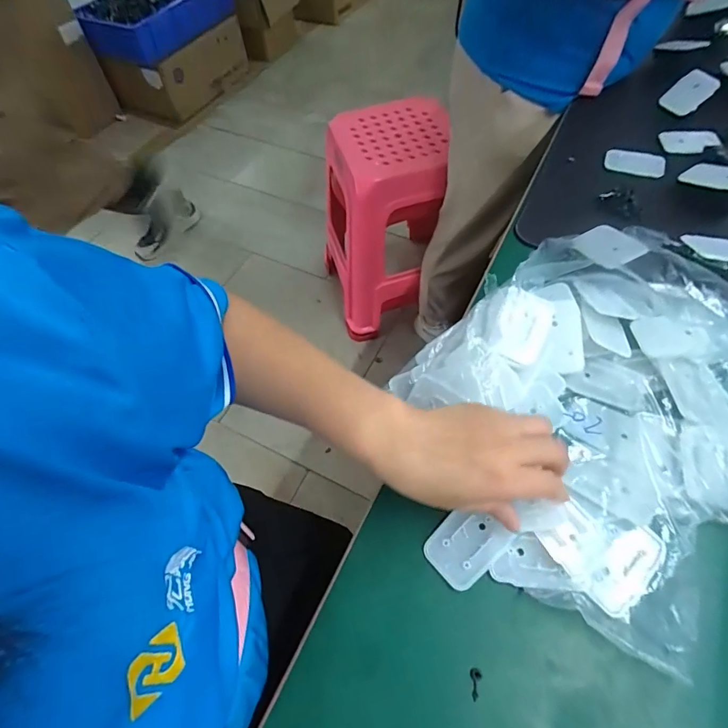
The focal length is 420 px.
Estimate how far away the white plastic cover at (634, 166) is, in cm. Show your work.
Edges: (604, 158), (665, 168)
Actual size ≈ 8.0 cm
Size in pixels = sqrt((665 - 604)^2 + (168 - 158)^2) = 62 px
Distance from the camera = focal length * actual size / size in pixels = 420 * 8.0 / 62 = 54.2 cm
